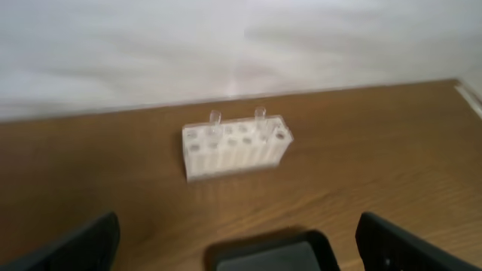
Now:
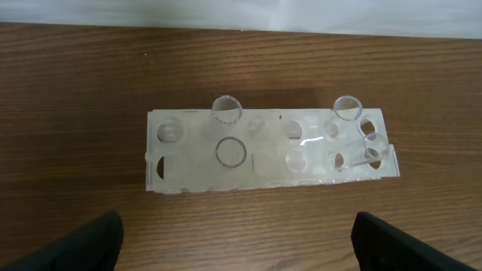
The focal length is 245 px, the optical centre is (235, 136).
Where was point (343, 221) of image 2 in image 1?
[286, 183]
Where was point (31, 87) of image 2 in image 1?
[107, 139]
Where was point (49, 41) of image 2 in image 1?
[113, 116]
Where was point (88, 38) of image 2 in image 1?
[133, 112]
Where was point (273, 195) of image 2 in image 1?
[245, 175]
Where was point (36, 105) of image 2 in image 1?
[111, 147]
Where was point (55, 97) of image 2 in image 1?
[120, 142]
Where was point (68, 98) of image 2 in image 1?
[127, 141]
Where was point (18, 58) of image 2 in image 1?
[98, 126]
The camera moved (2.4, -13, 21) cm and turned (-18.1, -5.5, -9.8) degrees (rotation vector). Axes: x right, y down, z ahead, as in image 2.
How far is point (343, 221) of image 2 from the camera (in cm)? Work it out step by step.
In image 1: (286, 183)
Lens distortion: small
Corrected for the turn = (286, 183) rotated by (18.1, 5.5, 9.8) degrees = (308, 116)
Parallax in y = 116 − 221 = -105 px
Pixels from centre = 116 − 136 = -20 px
Depth = (focal length × move down − pixels from centre × move ahead) ÷ parallax = (245 × (-13) − (-20) × 21) ÷ (-105) = (-3185 − (-420)) ÷ (-105) = -2765 ÷ (-105) = 26.3 cm
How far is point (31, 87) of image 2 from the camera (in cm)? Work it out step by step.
In image 1: (107, 139)
Lens distortion: small
Corrected for the turn = (107, 139) rotated by (18.1, 5.5, 9.8) degrees = (137, 40)
Parallax in x = 137 − 31 = 106 px
Pixels from centre = 137 − 235 = -98 px
Depth = (focal length × move right − pixels from centre × move ahead) ÷ parallax = (245 × 2.4 − (-98) × 21) ÷ 106 = (588 − (-2058)) ÷ 106 = 2646 ÷ 106 = 25.0 cm
